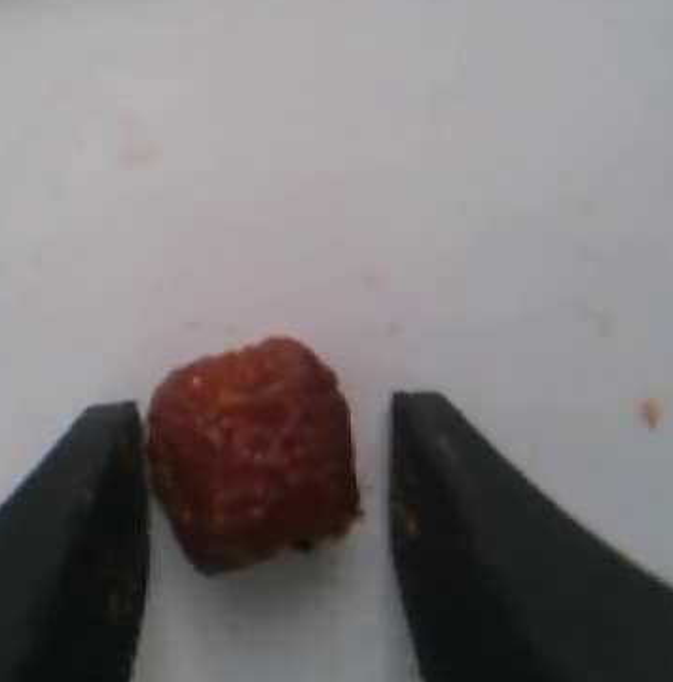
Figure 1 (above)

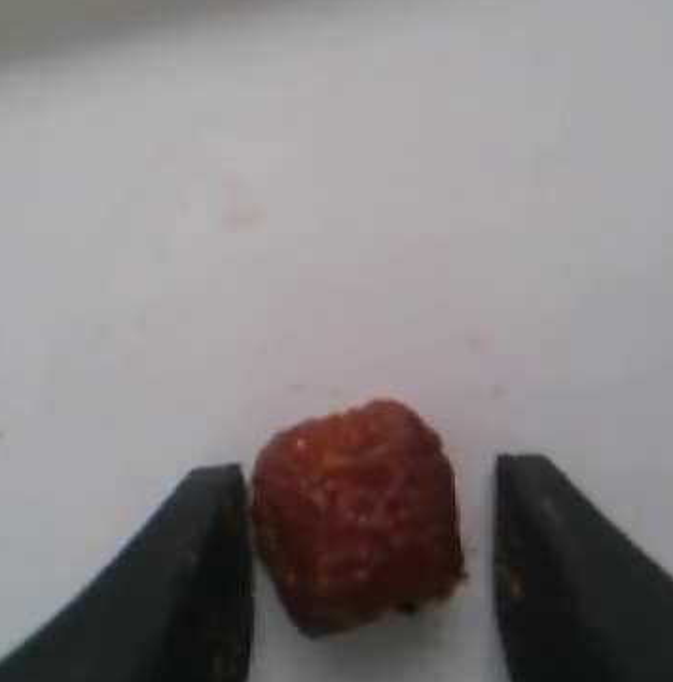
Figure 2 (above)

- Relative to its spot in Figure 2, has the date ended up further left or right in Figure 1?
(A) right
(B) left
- (B) left
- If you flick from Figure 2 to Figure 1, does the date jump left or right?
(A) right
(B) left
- (B) left
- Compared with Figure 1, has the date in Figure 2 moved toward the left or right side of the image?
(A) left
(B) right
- (B) right
